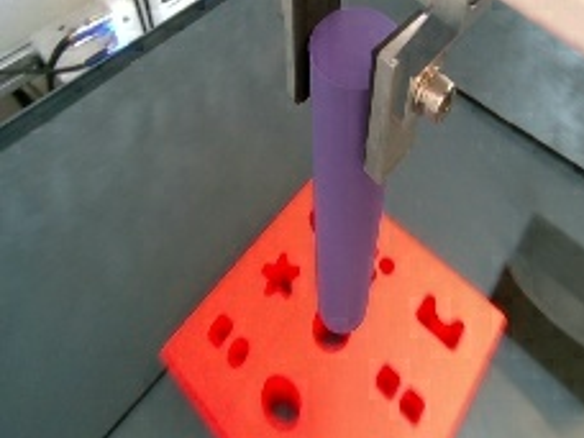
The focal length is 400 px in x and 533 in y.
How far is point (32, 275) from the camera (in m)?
0.34
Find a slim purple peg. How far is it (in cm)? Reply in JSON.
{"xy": [347, 201], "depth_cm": 15.9}
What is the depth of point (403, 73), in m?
0.10
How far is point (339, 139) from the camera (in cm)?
13.7
